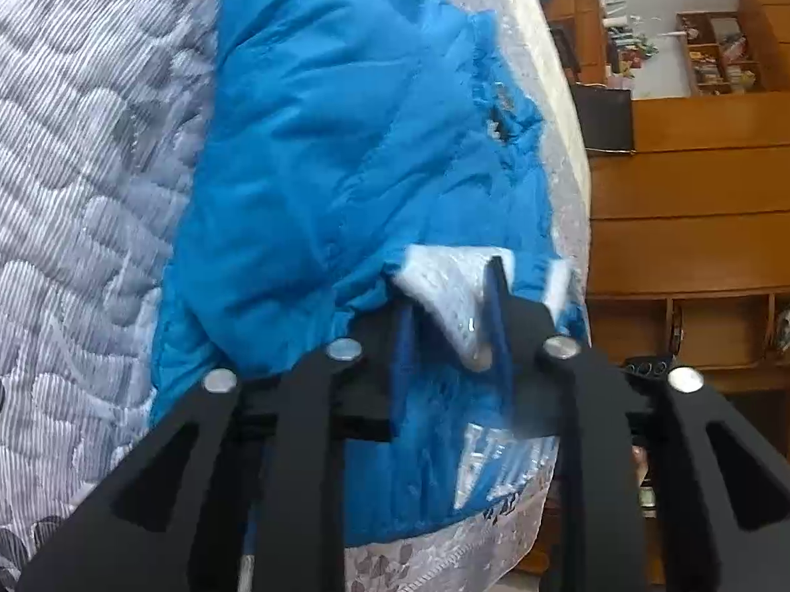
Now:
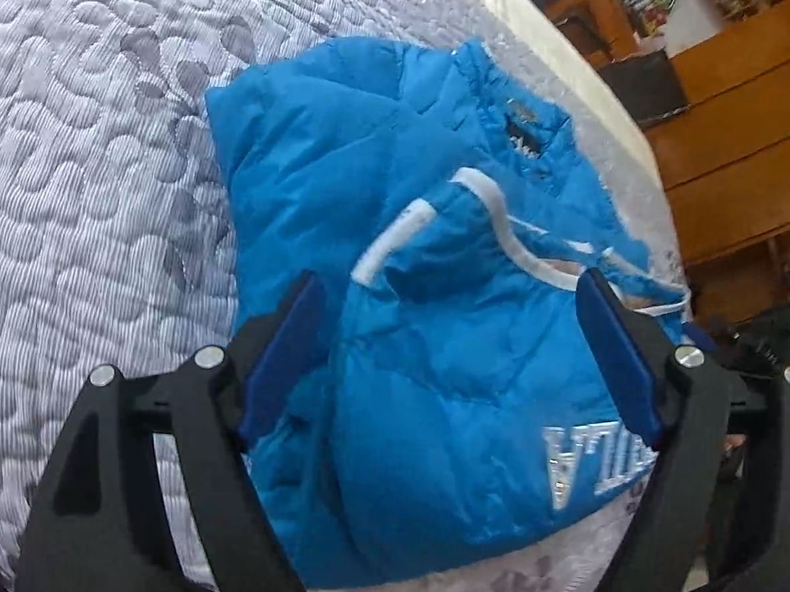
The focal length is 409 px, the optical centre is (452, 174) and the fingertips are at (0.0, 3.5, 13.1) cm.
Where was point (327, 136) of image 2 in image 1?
[358, 44]
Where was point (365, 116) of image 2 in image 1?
[398, 39]
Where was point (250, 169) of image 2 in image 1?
[259, 50]
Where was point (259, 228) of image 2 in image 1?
[248, 120]
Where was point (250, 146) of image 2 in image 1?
[266, 24]
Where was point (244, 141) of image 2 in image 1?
[262, 16]
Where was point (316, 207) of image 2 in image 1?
[323, 118]
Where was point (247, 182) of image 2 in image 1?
[250, 63]
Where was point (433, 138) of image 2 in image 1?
[447, 90]
